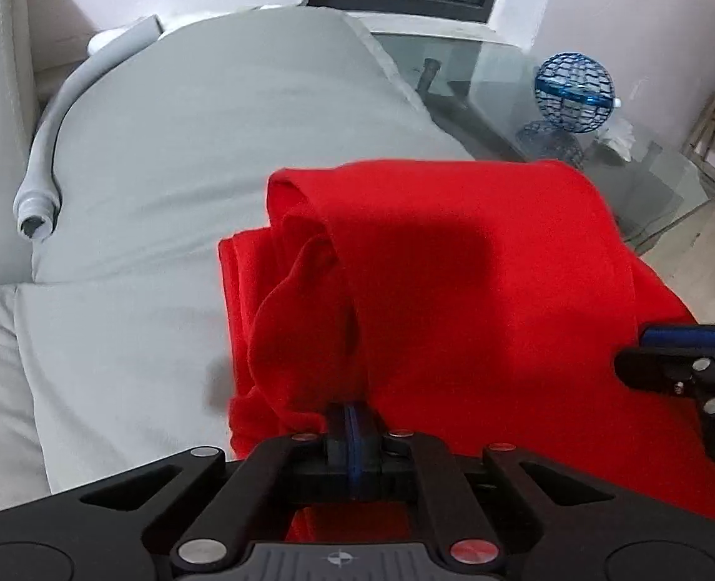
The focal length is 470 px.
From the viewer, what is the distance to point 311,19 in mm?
340

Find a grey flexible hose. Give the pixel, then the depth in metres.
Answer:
(45, 141), 0.281 metres

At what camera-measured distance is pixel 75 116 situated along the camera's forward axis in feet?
0.975

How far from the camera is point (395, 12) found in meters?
0.664

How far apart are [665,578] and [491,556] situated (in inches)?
1.05

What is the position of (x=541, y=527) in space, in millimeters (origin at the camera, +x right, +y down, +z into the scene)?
(30, 37, 63)

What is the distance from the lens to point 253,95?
0.279 meters

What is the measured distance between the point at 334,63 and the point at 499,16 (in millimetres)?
681

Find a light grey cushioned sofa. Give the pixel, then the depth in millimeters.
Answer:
(186,166), 250 millimeters

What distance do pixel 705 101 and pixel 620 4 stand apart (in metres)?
1.278

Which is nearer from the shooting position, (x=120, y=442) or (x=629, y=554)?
(x=629, y=554)

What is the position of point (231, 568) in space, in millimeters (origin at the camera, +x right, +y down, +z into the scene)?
(-17, 39, 54)

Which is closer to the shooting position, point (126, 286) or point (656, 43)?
point (126, 286)

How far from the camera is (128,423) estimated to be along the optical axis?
0.185m

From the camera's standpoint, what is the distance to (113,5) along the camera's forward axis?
1.160 ft

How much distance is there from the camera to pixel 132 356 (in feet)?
0.657

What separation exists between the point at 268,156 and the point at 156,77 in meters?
0.135

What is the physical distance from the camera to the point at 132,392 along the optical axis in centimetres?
19.2

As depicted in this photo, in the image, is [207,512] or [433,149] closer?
[207,512]
